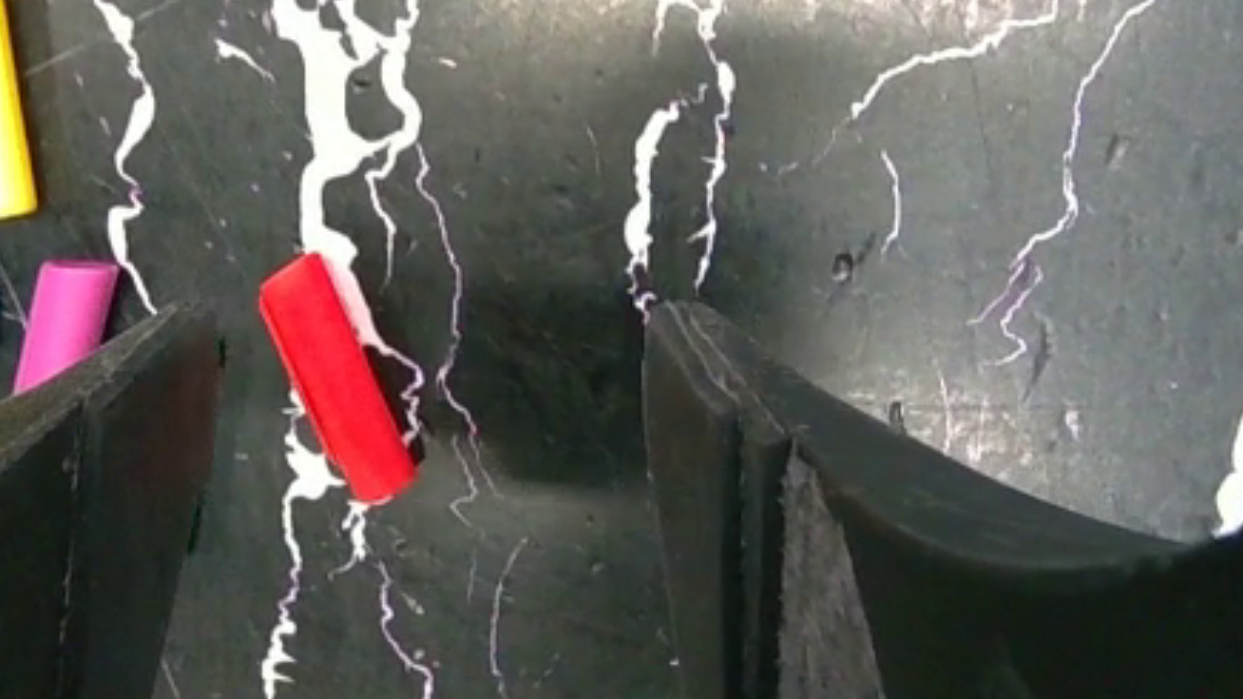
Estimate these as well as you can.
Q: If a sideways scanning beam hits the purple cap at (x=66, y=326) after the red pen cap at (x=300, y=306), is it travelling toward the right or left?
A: Left.
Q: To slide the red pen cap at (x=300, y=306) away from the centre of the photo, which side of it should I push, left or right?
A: Right.
